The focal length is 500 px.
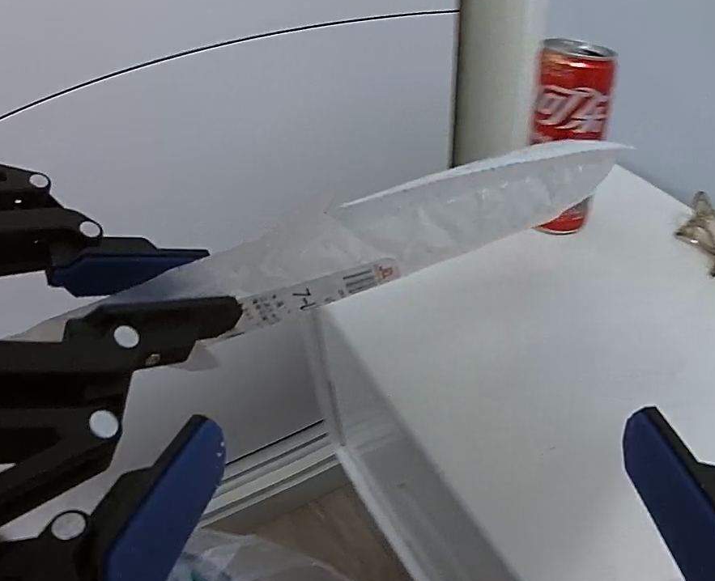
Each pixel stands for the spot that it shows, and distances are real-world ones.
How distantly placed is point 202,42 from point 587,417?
0.41 m

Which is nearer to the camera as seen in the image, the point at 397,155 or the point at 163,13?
the point at 163,13

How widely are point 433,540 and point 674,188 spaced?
0.39 metres

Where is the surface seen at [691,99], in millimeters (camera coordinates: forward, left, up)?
(350, -299, 176)

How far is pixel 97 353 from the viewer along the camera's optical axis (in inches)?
4.78

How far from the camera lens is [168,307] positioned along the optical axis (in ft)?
0.48

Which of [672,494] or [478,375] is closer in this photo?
[672,494]

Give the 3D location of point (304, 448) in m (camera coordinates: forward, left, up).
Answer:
(0.758, 0.089, -0.250)

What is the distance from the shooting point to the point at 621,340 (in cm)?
27.4

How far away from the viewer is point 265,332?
2.007 ft

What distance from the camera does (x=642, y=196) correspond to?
0.41 meters

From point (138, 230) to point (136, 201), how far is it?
30 millimetres

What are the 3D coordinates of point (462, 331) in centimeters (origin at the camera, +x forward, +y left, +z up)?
(28.8, -6.2, -2.4)

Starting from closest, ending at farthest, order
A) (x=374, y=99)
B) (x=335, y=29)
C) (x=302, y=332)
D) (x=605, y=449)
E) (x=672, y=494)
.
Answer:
(x=672, y=494) → (x=605, y=449) → (x=335, y=29) → (x=374, y=99) → (x=302, y=332)

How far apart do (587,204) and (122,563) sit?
1.228 ft

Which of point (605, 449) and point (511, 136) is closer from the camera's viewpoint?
point (605, 449)

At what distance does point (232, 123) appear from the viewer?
1.442ft

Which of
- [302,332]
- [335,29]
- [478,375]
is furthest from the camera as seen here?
[302,332]

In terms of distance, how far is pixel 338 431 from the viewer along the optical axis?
1.617ft

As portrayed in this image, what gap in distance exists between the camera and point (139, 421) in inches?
23.27

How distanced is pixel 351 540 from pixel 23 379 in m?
0.73

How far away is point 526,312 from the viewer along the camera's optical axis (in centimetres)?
29.6

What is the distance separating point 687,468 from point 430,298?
24.0 cm
